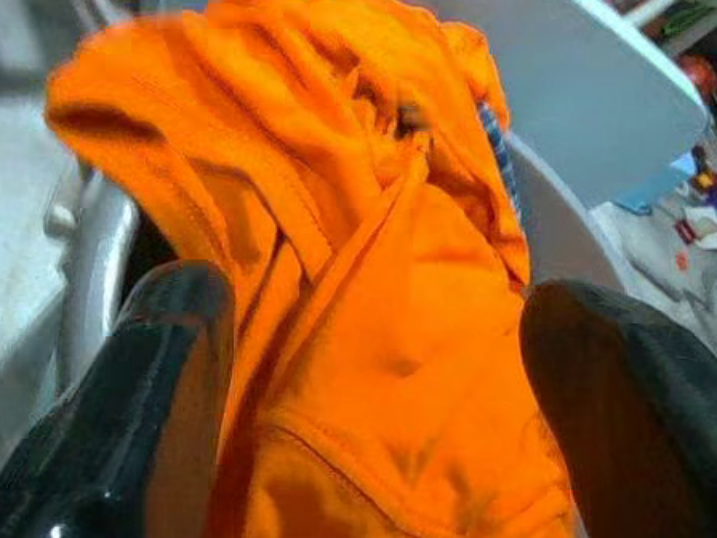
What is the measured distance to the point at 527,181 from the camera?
1.318 feet

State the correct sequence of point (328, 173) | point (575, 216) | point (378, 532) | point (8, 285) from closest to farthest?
point (378, 532) → point (328, 173) → point (575, 216) → point (8, 285)

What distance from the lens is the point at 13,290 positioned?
29.88 inches

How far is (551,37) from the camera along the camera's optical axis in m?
0.399

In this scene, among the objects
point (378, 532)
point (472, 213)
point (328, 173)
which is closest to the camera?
point (378, 532)

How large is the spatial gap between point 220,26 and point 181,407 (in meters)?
0.247

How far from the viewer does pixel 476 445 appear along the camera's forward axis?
0.237 meters

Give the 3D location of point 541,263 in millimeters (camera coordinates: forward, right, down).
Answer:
(422, 118, -4)

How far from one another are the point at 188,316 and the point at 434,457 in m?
0.161

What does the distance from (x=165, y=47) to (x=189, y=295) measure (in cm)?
18.5

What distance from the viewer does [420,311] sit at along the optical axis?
241 mm

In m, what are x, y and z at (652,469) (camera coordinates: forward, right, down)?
(0.070, 0.031, 0.021)

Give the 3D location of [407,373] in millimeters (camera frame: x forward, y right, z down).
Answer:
(221, 16, 35)

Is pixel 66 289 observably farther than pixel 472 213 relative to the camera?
No

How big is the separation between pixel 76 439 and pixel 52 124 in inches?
7.17

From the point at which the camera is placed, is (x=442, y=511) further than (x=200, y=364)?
Yes

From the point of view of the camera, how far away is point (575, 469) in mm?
92

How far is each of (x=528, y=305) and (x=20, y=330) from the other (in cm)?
76.7

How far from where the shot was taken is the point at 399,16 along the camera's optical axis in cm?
31.2

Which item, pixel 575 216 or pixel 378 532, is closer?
pixel 378 532

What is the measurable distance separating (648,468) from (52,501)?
5.9 centimetres

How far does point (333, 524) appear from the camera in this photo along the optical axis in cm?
18.3

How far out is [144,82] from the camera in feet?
0.755
